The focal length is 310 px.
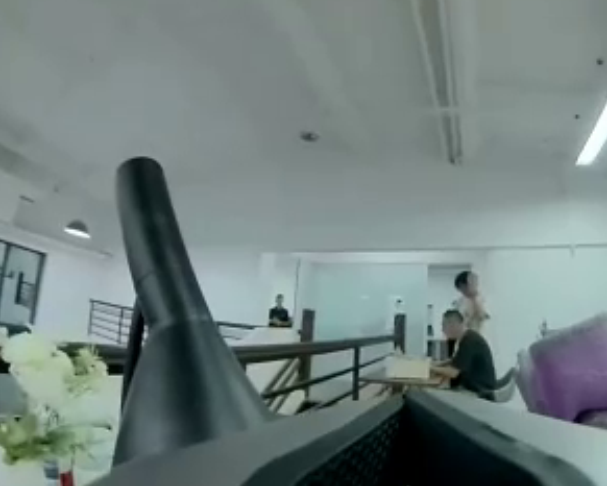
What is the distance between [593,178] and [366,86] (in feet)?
10.420

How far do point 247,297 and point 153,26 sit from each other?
356.1 centimetres

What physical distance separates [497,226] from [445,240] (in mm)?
704

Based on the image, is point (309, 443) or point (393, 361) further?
point (393, 361)

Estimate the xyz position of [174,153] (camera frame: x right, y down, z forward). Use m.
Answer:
(-1.969, -1.296, 4.737)

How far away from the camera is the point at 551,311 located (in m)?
2.880

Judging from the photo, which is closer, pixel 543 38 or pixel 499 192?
pixel 543 38

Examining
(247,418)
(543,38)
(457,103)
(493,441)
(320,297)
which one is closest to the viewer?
(493,441)

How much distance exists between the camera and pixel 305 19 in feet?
7.773

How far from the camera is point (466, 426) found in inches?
2.80

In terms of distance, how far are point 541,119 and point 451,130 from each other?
1.043 m

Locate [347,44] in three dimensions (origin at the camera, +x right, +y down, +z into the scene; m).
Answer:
(0.298, -1.791, 2.554)

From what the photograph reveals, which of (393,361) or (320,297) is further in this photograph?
(320,297)

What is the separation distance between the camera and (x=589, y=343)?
0.115 metres

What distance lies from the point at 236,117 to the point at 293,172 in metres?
1.175

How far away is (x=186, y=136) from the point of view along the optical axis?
4.311 meters

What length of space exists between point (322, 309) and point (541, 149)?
3.887 m

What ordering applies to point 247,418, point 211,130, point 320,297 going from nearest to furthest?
1. point 247,418
2. point 211,130
3. point 320,297

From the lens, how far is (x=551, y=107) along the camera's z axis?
236.9 centimetres

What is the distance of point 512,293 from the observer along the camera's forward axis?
318.5 cm

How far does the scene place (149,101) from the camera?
12.079 feet

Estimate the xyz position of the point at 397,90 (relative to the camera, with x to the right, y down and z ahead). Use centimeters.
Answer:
(89.9, -160.3, 295.8)

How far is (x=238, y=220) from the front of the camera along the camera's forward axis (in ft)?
16.052
